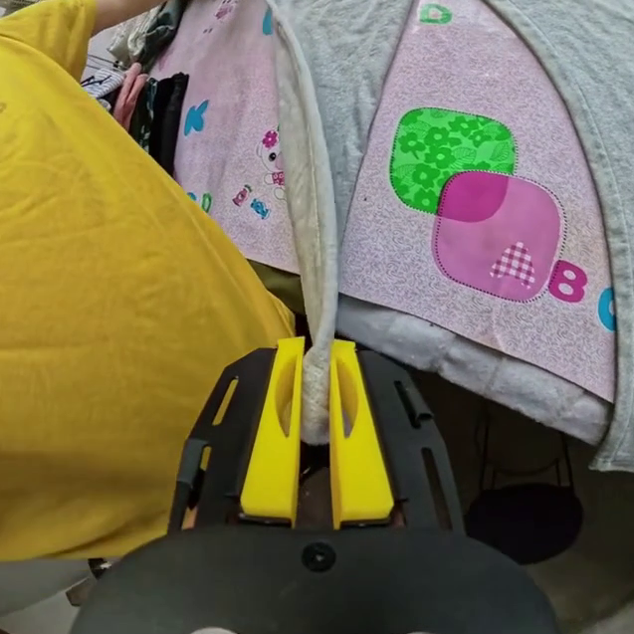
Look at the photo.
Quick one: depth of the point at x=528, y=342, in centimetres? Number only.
24.2
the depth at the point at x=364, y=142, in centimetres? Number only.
29.5
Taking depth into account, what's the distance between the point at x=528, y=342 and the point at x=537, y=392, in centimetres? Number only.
5.9
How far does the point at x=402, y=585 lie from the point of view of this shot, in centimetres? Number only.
3.5
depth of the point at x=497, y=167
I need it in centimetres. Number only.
23.4
